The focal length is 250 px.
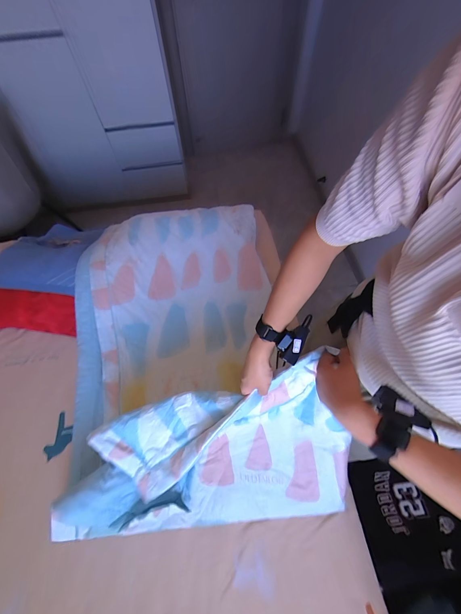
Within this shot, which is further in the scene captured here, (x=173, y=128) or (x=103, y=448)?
(x=173, y=128)

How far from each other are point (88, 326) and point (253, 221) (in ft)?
2.575

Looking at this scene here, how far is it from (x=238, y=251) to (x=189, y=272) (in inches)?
8.54

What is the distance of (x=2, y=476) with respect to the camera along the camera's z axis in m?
0.735

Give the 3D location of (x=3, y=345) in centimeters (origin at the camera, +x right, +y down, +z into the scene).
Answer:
(-83.5, 14.3, 93.2)

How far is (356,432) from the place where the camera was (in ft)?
1.166

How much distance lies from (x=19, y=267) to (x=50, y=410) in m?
0.560

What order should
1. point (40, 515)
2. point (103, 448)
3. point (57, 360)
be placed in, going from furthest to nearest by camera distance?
point (57, 360) → point (40, 515) → point (103, 448)

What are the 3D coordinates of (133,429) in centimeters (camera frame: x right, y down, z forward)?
(-24.3, 30.5, 63.4)

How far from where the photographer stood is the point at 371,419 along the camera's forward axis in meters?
0.342

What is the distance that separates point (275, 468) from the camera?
672 millimetres

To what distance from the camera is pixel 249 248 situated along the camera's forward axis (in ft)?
3.416

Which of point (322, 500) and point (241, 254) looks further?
point (241, 254)

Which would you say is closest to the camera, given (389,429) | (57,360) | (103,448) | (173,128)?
(389,429)

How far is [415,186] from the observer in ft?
0.749

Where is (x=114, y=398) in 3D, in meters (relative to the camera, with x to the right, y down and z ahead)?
(-0.374, 0.296, 0.822)

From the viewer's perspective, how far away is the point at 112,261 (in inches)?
37.05

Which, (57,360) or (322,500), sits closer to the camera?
(322,500)

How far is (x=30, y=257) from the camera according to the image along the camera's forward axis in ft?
3.378

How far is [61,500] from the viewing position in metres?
0.592

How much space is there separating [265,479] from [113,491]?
1.250 feet

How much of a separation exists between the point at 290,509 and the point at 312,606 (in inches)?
8.56

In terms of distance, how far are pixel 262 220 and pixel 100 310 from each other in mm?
769
